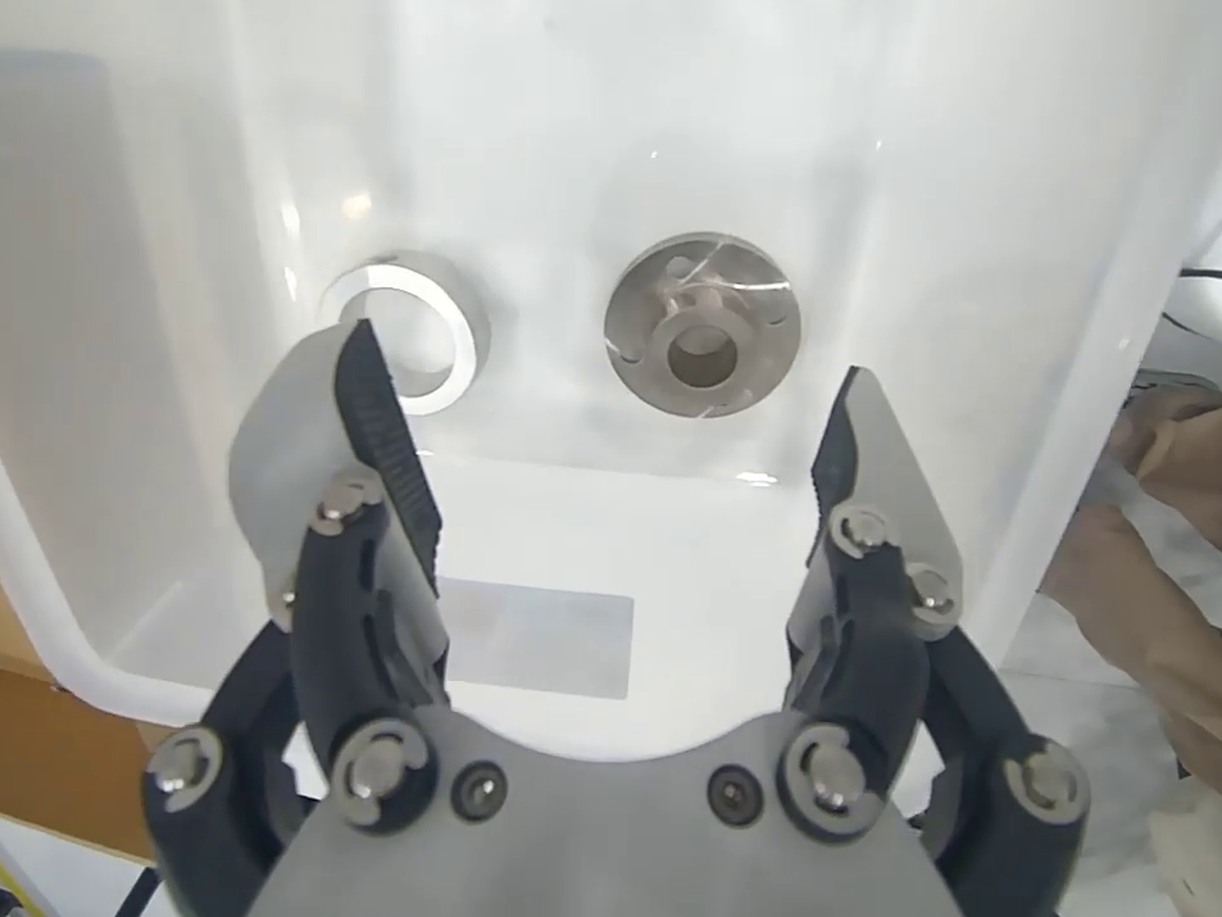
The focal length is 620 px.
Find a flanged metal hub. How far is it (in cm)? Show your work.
Position in the image: (699, 345)
Edges: (635, 394), (769, 259)
Size in pixels = sqrt((769 - 635)**2 + (394 - 259)**2) = 190 px
Real size ~ 5.5 cm
Distance from the camera = focal length * real size / size in pixels = 620 * 5.5 / 190 = 17.9 cm
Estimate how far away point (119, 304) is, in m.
0.147
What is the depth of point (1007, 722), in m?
0.074
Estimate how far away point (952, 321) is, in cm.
17.4
